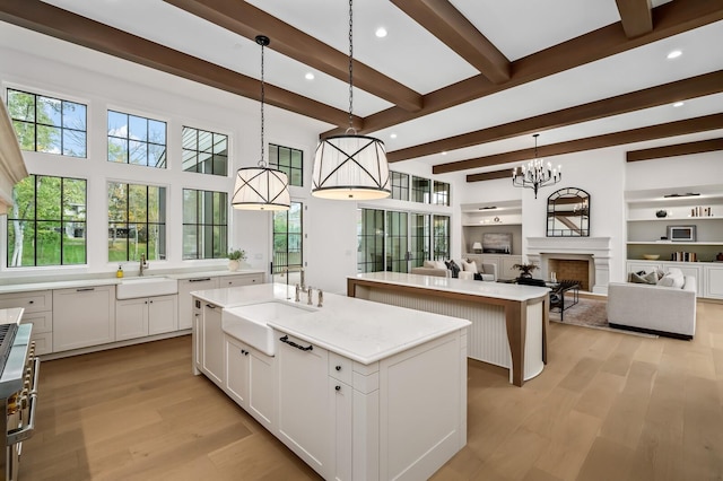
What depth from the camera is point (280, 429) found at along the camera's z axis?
2.14m

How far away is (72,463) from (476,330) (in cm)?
352

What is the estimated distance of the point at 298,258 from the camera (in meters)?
6.24

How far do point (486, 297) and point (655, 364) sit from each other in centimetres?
217

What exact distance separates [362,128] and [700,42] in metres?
4.13

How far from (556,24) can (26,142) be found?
575 cm

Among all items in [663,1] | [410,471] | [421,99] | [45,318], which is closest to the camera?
[410,471]

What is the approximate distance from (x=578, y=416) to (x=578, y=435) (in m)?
0.30

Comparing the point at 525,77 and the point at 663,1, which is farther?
the point at 525,77

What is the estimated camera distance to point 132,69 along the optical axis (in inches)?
160

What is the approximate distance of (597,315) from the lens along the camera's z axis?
5.79 metres

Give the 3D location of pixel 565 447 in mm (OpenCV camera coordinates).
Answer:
(1354, 1377, 2238)

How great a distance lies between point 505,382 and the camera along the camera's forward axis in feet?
10.7

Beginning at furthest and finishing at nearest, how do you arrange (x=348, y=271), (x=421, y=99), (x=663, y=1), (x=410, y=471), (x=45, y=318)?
(x=348, y=271)
(x=421, y=99)
(x=45, y=318)
(x=663, y=1)
(x=410, y=471)

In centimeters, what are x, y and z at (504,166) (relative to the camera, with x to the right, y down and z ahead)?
(397, -205, 936)

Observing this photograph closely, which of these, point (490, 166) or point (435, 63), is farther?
point (490, 166)

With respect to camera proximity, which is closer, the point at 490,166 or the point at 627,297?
the point at 627,297

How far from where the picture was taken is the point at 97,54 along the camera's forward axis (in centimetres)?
374

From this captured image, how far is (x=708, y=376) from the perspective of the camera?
3336mm

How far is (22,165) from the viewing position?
6.77ft

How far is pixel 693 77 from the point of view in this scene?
4.03 meters

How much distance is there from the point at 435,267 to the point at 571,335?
301cm

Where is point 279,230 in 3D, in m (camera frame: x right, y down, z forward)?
(-1.46, -0.17, 6.00)
